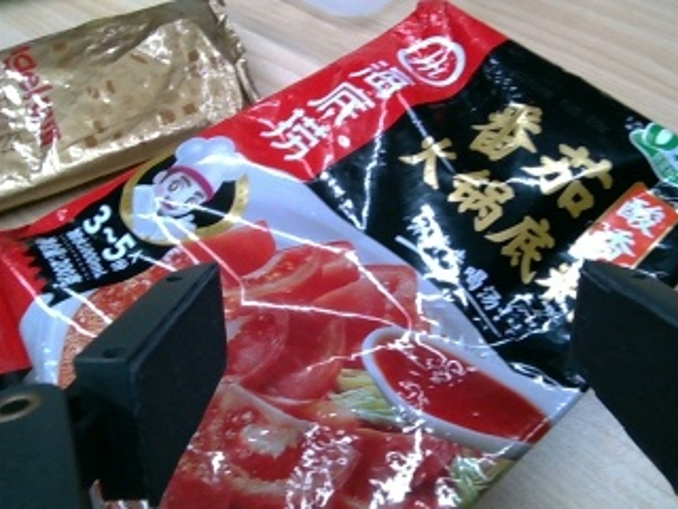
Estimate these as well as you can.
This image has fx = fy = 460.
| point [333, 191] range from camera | 146 mm |
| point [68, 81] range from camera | 197 mm |
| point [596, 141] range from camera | 143 mm |
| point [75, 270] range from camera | 132 mm |
